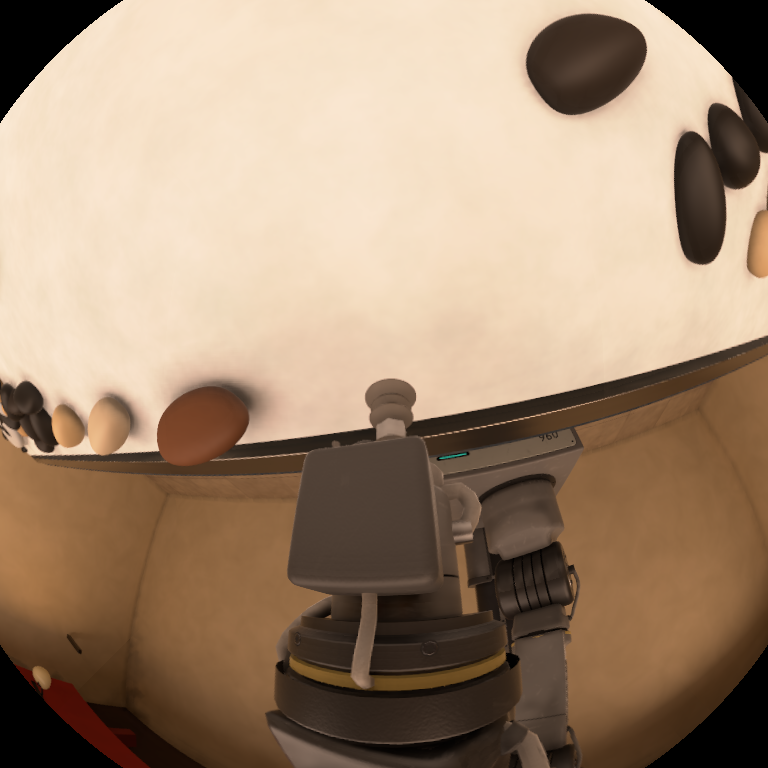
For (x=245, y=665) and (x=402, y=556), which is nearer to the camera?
(x=402, y=556)

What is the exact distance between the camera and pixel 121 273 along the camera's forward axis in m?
0.144

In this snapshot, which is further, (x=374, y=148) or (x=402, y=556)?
(x=374, y=148)

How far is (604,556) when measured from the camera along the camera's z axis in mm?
1329

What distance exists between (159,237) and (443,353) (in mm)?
230

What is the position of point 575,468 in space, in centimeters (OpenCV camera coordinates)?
(164.0, 72.4, 193.3)

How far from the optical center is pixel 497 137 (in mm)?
104

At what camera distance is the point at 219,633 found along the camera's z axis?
56.10 inches

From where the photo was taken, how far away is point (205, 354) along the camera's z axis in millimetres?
204

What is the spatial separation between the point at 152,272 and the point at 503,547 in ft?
1.802

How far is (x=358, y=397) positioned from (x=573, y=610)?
437 mm

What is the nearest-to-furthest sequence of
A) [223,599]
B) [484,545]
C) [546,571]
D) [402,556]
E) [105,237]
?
1. [402,556]
2. [105,237]
3. [546,571]
4. [484,545]
5. [223,599]

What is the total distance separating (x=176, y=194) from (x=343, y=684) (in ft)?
0.779

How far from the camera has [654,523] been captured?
1.294m

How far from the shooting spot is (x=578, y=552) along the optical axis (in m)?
1.441

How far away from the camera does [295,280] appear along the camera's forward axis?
167 mm

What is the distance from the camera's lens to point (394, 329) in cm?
19.3

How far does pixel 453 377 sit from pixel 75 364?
456 mm

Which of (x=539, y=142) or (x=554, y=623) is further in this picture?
(x=554, y=623)

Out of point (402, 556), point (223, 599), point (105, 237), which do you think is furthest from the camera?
point (223, 599)

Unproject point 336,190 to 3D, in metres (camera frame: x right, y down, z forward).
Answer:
(-0.027, -0.108, 0.129)

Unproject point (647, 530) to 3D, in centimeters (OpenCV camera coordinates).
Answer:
(209.3, 116.4, 128.9)

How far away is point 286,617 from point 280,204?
2.503 m
